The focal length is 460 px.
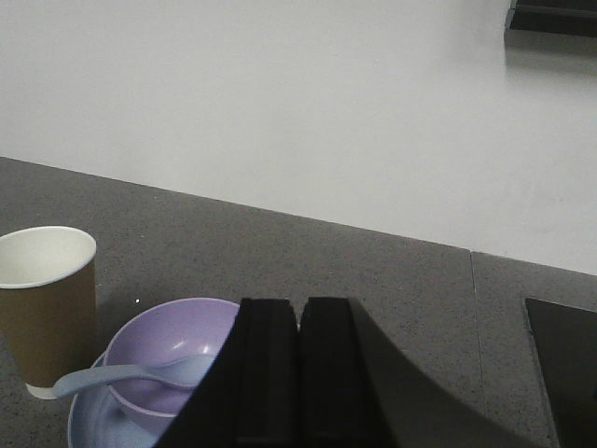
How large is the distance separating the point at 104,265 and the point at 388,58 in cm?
45.7

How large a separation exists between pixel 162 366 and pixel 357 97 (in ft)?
1.401

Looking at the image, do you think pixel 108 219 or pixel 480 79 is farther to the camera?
pixel 108 219

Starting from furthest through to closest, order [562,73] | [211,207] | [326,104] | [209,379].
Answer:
[211,207]
[326,104]
[562,73]
[209,379]

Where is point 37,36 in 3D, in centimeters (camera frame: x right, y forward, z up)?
(-42.5, 75.1, 28.6)

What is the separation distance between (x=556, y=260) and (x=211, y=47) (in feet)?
1.911

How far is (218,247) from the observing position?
644 millimetres

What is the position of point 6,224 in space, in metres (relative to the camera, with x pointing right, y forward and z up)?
(-0.420, 0.664, -0.017)

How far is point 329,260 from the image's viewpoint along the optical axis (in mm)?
634

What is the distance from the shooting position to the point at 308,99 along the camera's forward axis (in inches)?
26.24

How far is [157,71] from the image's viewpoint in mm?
716

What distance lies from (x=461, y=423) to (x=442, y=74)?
59.9 cm

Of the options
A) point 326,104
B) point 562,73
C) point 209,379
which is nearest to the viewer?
point 209,379

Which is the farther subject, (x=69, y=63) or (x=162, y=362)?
(x=69, y=63)

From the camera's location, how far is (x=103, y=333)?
1.585 ft

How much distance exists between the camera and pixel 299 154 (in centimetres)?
70.5

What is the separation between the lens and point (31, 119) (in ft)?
2.702

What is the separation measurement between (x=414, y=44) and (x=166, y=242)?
42.6 centimetres

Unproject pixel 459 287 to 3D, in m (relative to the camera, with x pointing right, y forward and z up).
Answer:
(0.206, 0.602, -0.096)

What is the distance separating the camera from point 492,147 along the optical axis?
62.3 cm

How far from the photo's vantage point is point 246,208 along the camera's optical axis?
0.758m

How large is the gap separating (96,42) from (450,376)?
68.6 centimetres

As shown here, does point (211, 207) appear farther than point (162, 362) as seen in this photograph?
Yes
